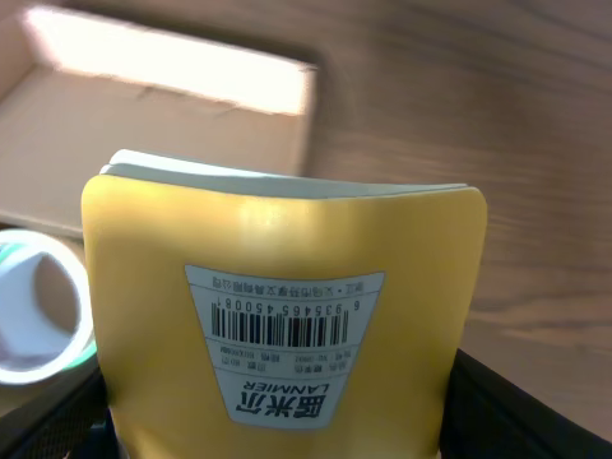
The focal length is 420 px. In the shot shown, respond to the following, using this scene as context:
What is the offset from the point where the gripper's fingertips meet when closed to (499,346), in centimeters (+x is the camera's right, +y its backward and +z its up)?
(15.7, -23.9, -5.8)

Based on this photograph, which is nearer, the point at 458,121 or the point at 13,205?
the point at 13,205

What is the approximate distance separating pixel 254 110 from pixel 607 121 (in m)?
0.269

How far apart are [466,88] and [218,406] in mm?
310

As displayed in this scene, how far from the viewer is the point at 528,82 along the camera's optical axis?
1.047ft

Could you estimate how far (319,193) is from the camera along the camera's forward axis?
0.068m

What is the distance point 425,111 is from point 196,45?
0.561 feet

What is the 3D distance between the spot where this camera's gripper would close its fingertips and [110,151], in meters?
0.205

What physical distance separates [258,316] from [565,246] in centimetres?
33.6

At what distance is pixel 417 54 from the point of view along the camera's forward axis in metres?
0.312

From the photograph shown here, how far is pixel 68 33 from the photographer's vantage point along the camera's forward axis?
262 millimetres

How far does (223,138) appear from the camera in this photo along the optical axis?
10.55 inches

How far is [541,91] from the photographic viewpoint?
320mm

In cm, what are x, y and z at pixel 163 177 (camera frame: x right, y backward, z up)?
(-2.5, -7.0, 0.9)

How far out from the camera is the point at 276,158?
0.267 m

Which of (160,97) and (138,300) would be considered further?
(160,97)

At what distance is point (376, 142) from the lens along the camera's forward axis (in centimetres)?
31.5

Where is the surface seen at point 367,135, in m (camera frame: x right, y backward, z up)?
(0.046, -0.314, 0.071)

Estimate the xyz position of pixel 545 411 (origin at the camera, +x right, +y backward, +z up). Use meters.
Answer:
(0.036, -0.065, -0.028)

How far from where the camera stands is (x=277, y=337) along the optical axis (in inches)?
2.73

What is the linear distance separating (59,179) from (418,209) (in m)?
0.222

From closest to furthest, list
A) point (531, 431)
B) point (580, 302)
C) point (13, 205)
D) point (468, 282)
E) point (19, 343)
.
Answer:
1. point (531, 431)
2. point (468, 282)
3. point (13, 205)
4. point (19, 343)
5. point (580, 302)

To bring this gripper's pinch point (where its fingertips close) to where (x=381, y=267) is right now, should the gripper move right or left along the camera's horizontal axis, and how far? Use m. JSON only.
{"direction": "right", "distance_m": 0.018}

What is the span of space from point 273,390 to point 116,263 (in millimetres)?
36

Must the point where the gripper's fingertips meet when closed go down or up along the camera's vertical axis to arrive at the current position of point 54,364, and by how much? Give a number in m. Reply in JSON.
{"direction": "down", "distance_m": 0.040}

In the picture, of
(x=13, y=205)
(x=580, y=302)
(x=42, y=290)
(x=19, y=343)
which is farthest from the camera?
(x=580, y=302)

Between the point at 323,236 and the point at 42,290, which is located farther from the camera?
the point at 42,290
